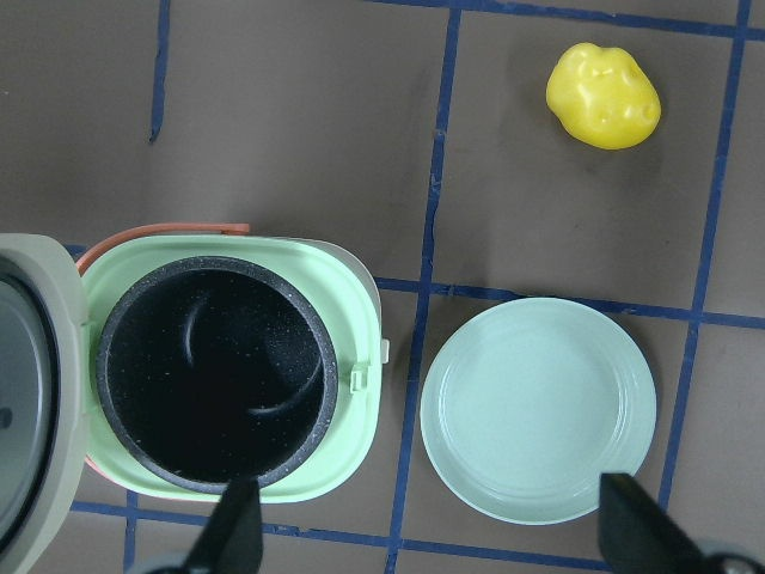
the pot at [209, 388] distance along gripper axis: 25.7 cm.
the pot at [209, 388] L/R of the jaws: Left.
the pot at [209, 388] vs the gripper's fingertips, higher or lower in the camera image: Higher.
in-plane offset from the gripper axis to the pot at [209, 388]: Left: 14.6 cm, down: 4.2 cm.
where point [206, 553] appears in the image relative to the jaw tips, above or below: Below.
